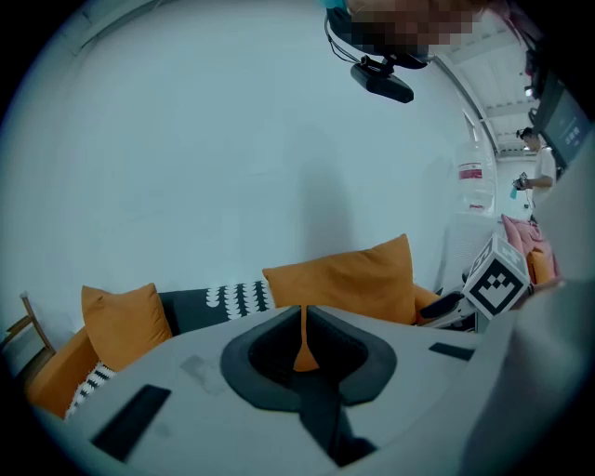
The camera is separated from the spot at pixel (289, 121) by 40.7 cm.
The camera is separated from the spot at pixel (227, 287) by 42.0 cm.
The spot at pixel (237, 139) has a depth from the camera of 37.9 cm.
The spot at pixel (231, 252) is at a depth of 41.9 cm.
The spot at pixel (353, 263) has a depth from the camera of 38.4 cm.
